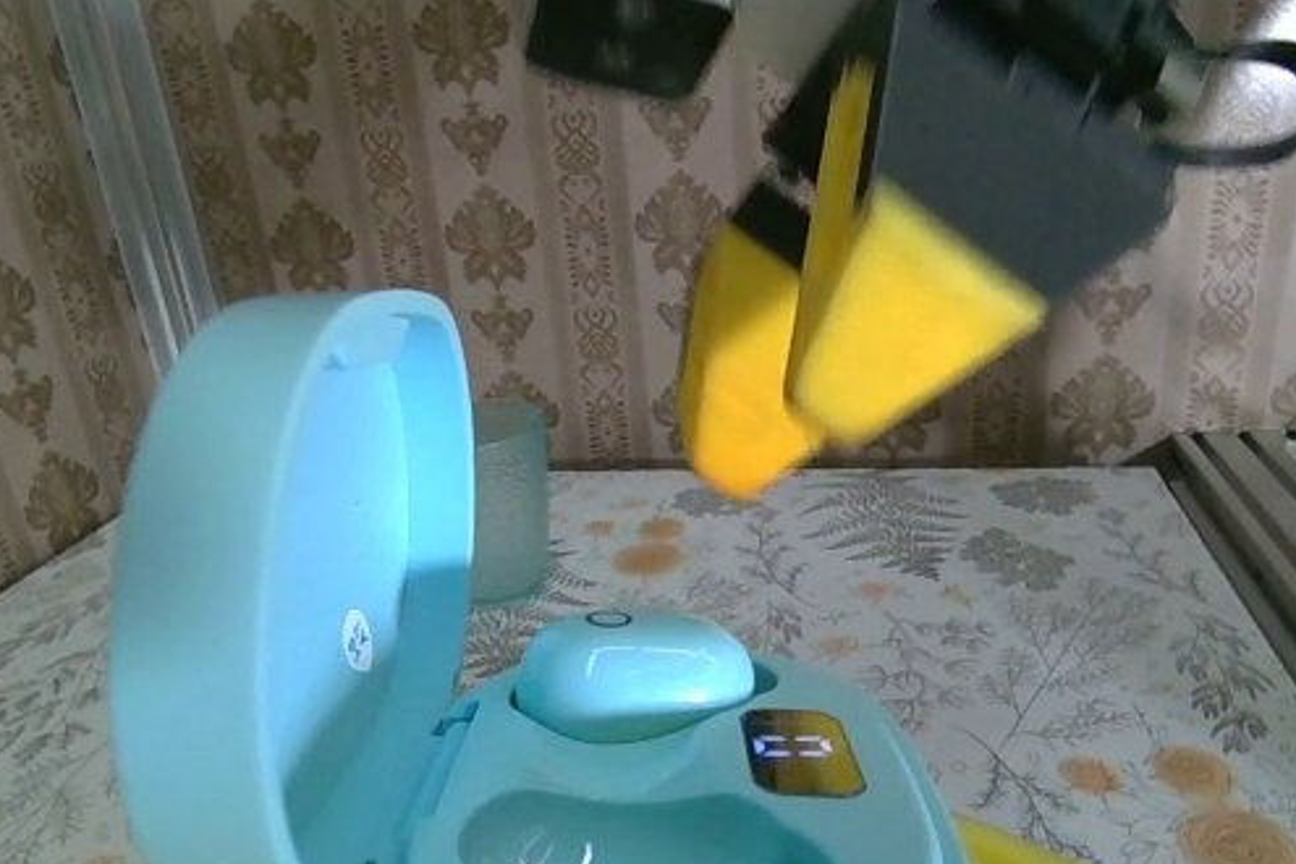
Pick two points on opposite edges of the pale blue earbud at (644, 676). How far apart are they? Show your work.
True span: about 2.1 cm
Endpoints: (517, 676), (755, 676)
Apparent span = 755 - 517 = 238 px
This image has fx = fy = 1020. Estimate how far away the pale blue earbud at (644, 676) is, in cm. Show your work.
Distance = focal length * true span / apparent span = 1020 * 2.1 / 238 = 9.0 cm
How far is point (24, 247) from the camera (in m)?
0.67
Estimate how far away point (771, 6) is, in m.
0.21
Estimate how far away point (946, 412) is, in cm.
72.0
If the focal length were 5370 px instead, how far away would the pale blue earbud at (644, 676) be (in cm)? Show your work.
Distance = focal length * true span / apparent span = 5370 * 2.1 / 238 = 47.4 cm
